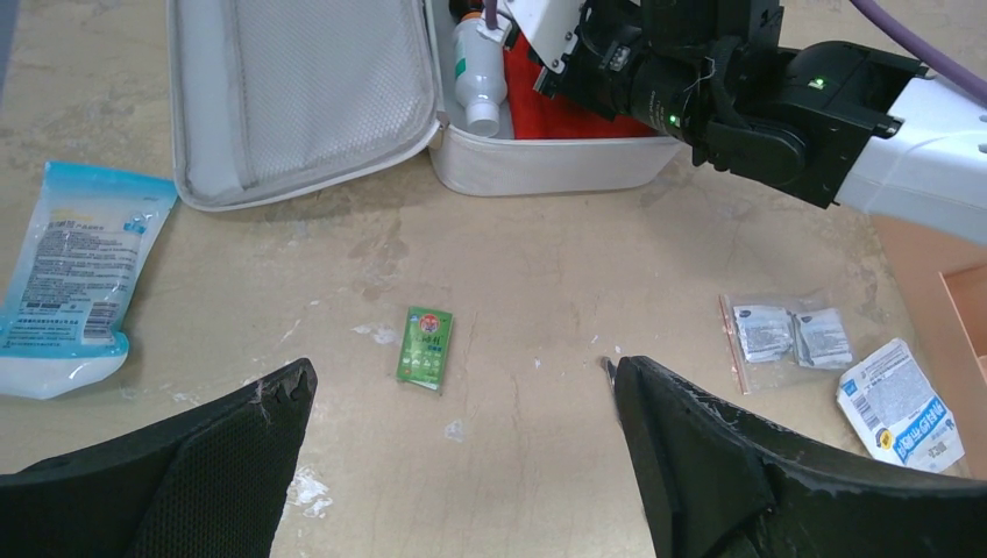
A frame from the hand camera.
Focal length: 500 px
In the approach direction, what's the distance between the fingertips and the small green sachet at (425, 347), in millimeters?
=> About 138mm
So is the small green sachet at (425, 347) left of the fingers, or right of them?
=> Left
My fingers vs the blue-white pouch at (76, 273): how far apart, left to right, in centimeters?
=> Left: 29.5cm
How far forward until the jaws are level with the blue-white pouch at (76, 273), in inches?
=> About 6.4in
